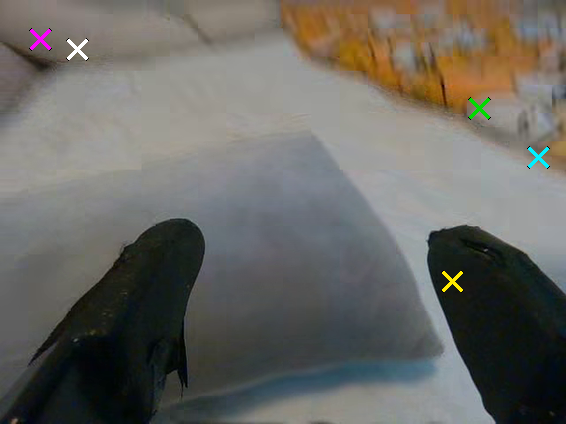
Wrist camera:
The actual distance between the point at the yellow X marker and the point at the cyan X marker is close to 0.545 m.
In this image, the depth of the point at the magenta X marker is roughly 0.869 m.
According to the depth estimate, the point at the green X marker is 0.579 m from the camera.
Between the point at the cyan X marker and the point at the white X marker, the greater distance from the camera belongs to the point at the white X marker.
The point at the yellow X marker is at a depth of 0.089 m.
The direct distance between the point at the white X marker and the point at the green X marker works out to 0.915 m.
